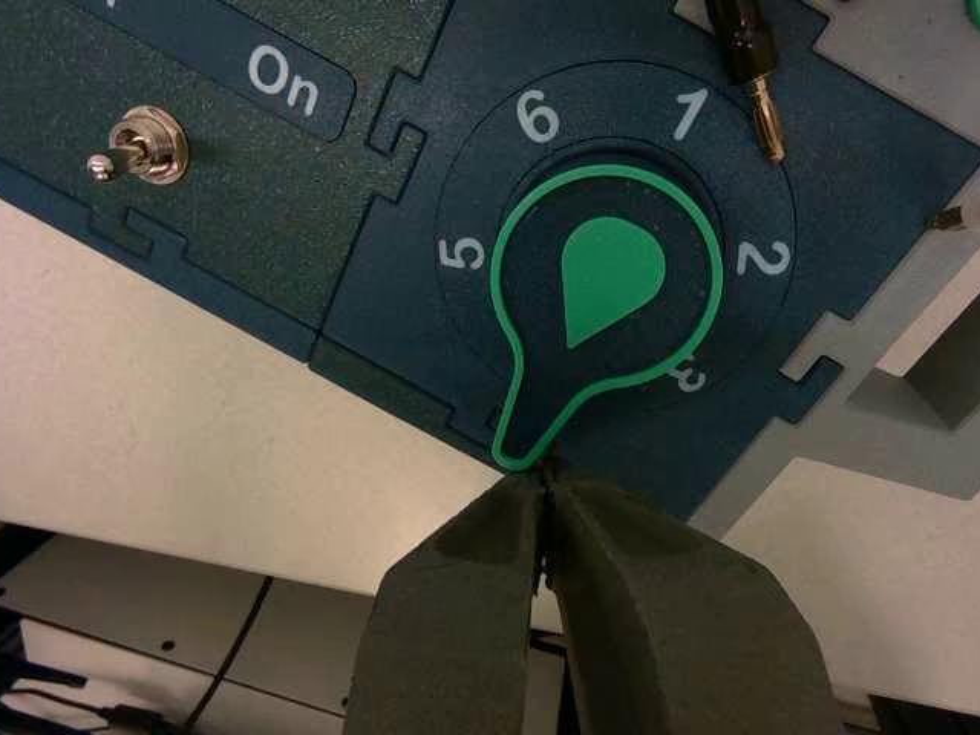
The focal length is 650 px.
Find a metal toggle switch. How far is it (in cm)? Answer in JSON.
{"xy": [147, 153], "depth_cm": 13.9}
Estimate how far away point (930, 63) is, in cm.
11.2
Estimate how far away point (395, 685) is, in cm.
6.9
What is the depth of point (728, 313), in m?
0.136
